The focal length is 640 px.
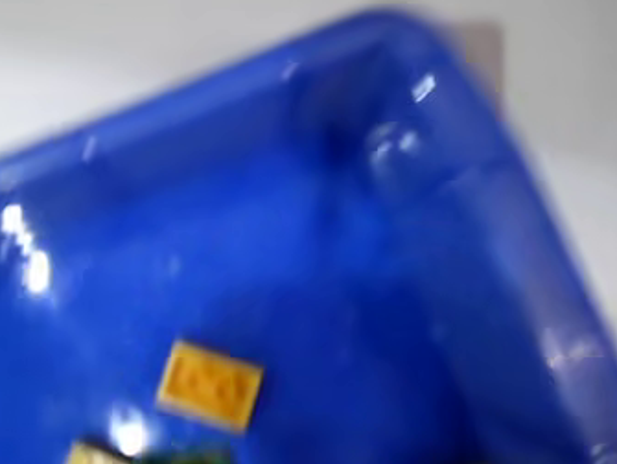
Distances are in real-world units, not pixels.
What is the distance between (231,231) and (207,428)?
0.06 meters

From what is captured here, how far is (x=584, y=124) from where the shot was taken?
0.20 m

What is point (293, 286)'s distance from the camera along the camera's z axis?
0.19 meters

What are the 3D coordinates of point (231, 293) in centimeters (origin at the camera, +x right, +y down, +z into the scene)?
(-2.3, 1.9, 19.4)

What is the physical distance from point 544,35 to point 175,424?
0.526 feet

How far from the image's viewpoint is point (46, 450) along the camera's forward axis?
189mm

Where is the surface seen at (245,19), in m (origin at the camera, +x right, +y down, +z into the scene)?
(-0.019, -0.066, 0.197)

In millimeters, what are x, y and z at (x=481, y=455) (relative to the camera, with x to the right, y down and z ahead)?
(49, 64, 193)

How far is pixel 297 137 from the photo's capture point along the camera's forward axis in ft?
0.62

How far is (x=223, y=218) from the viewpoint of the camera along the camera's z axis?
194 millimetres

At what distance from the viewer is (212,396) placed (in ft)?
0.61

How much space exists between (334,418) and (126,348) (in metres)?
0.07

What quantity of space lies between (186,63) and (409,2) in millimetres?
70

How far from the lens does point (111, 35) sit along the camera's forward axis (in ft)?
0.64

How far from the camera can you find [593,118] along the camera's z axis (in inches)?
7.86

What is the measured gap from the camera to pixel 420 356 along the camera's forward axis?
0.20m

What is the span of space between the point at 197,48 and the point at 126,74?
0.079ft

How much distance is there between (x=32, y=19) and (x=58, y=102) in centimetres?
2.9
